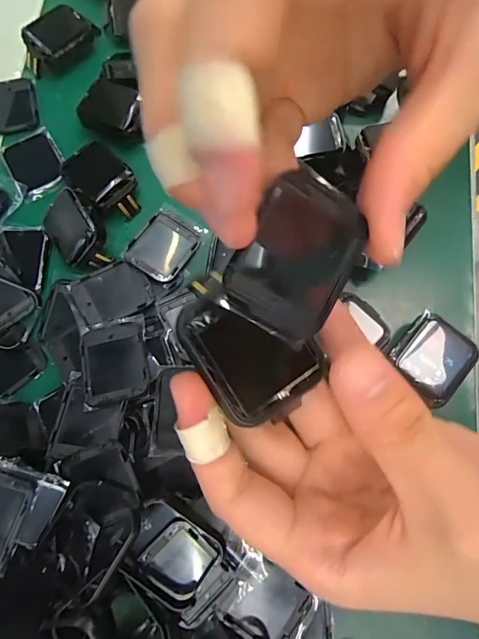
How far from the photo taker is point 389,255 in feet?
0.366

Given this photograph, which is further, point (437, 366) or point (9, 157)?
point (9, 157)

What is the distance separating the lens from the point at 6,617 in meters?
0.169

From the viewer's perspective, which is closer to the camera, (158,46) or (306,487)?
(158,46)

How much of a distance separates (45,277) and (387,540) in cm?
21.2

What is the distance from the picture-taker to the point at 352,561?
11.3 centimetres

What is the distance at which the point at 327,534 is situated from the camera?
0.383 feet

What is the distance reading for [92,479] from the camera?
17.9 cm

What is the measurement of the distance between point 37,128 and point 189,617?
0.289m

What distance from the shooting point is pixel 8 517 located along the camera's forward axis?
0.541ft

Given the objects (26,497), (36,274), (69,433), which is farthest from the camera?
(36,274)

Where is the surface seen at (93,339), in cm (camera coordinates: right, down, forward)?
(-7.7, 1.0, 20.7)

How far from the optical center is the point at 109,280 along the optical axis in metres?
0.224

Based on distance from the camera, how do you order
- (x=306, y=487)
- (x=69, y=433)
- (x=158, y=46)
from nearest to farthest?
(x=158, y=46), (x=306, y=487), (x=69, y=433)

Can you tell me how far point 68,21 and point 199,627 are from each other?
356mm

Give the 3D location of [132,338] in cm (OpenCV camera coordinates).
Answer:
(-5.6, 1.0, 20.7)

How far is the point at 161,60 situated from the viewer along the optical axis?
0.079 meters

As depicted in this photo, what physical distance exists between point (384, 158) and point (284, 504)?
107mm

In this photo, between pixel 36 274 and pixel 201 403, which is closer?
pixel 201 403

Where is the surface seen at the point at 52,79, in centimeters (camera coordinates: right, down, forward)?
(-12.5, -16.0, 26.2)

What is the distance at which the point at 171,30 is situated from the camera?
77 millimetres

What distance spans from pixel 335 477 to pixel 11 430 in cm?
15.5
